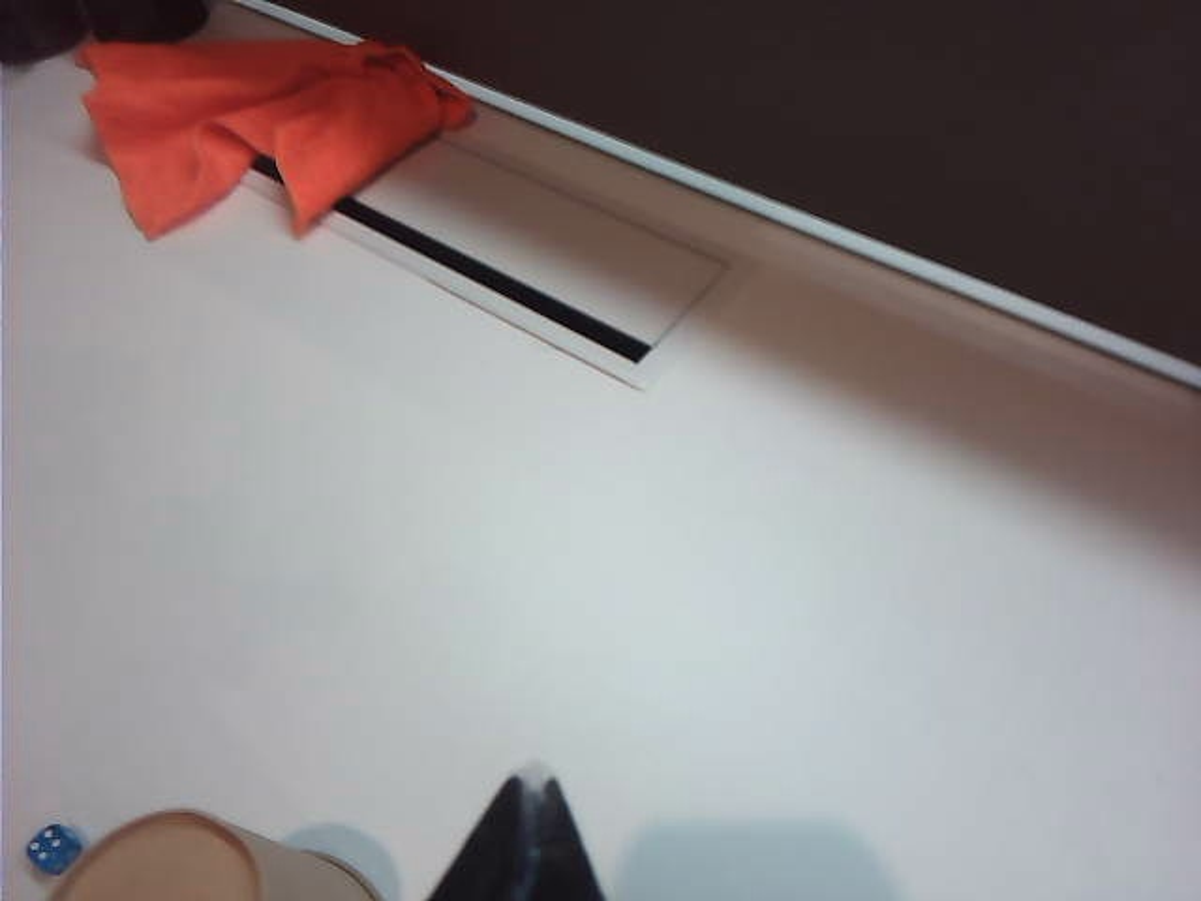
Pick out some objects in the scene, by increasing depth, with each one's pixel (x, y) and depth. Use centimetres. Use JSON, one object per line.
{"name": "blue die", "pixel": [55, 847], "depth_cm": 28.1}
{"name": "orange cloth", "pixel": [179, 126], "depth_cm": 53.9}

